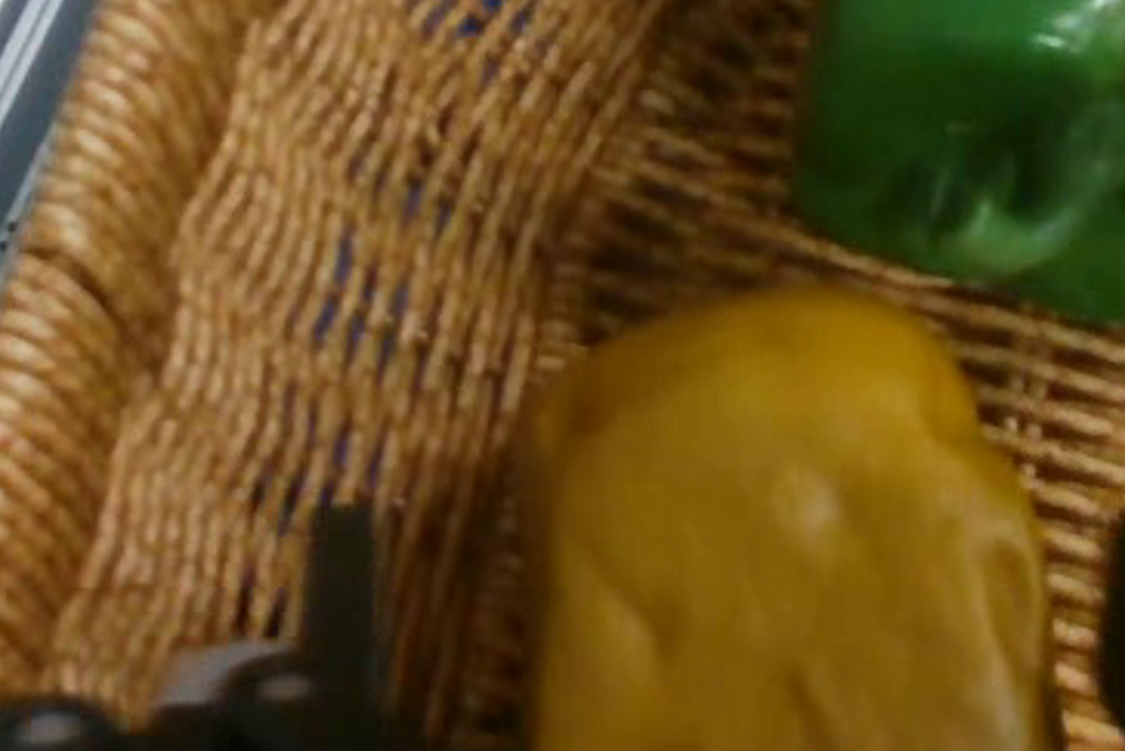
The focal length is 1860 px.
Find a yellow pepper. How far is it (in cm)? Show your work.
Position in the image: (783, 570)
Edges: (530, 588), (1043, 571)
Span in pixels = sqrt((1043 - 530)^2 + (588 - 571)^2) = 513 px
Actual span: about 5.0 cm
Depth = focal length * actual span / span in pixels = 1860 * 5.0 / 513 = 18.1 cm
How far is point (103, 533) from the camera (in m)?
0.195
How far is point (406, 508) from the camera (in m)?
0.233
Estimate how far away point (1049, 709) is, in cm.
17.9
